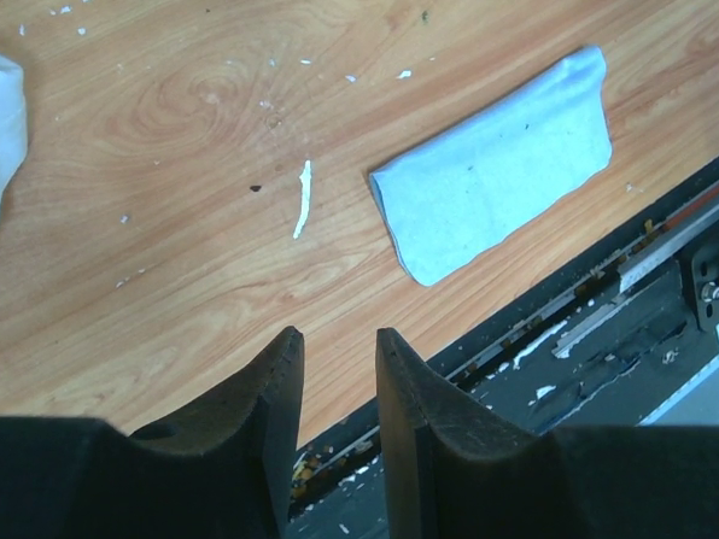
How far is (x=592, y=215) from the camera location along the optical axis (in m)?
0.30

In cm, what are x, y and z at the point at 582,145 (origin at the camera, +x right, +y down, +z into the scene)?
(12.0, -6.7, 28.4)

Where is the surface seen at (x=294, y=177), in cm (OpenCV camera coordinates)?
(-2.8, -3.9, 22.2)

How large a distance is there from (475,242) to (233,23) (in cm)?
15.4

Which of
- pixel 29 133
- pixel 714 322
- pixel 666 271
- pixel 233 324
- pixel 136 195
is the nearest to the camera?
pixel 29 133

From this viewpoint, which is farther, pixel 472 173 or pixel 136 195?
pixel 472 173

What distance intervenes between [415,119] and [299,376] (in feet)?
0.49

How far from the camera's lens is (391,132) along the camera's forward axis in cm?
23.6

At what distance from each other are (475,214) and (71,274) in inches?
7.31

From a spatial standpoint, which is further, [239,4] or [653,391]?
[653,391]

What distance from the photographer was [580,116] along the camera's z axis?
0.913ft

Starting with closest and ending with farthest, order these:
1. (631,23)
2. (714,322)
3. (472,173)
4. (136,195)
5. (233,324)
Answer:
(136,195)
(233,324)
(472,173)
(631,23)
(714,322)

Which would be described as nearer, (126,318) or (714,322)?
(126,318)

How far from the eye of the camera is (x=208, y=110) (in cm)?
20.0

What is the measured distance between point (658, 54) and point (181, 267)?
0.28m

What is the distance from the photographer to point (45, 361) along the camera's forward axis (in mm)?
198

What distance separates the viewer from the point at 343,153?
0.23m

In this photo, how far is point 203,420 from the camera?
0.08 meters

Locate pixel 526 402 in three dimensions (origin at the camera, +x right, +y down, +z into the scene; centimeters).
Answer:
(10.2, 8.2, 32.3)

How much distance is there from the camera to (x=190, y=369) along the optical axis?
224 mm

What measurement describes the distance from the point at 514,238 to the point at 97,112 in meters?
0.21

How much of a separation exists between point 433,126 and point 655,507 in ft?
0.75

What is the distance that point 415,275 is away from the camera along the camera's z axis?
0.852 feet
